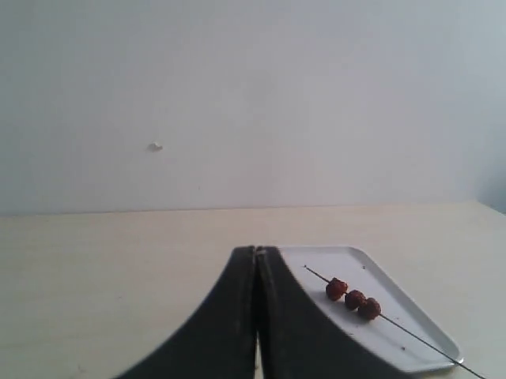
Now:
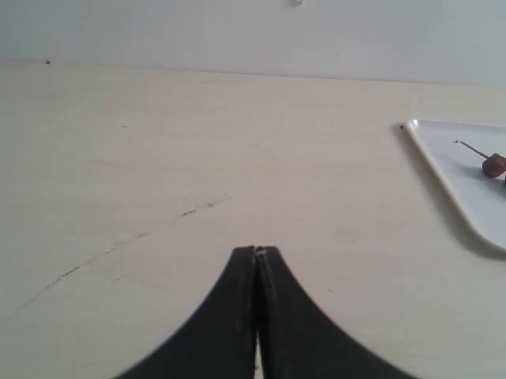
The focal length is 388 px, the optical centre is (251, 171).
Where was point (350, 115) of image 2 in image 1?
[214, 248]
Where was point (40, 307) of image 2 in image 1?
out of view
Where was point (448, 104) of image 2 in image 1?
[298, 228]
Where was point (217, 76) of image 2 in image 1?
[79, 217]
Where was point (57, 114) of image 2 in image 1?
out of view
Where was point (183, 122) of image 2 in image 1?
[35, 277]
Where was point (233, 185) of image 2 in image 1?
[88, 350]
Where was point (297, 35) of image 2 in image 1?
[161, 174]
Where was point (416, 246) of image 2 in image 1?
out of view
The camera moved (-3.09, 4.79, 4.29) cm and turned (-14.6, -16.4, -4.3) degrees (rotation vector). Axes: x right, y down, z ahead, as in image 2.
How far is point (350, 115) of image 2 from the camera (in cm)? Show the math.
Same point in image 1: (214, 248)
Lens distortion: small
Corrected for the turn = (214, 248) rotated by (14.6, 16.4, 4.3) degrees = (324, 149)
Disparity in y = 149 - 115 = 34 px
Pixels from centre = 149 - 171 = -22 px
Depth = (focal length * move down - pixels from centre * move ahead) / disparity = (388 * 4.79 - (-22) * 4.29) / 34 = (1858.52 - (-94.38)) / 34 = 1952.9 / 34 = 57.4 cm
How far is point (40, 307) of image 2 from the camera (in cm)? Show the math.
Same point in image 1: out of view, so can't triangulate
Estimated depth: about 28.9 cm
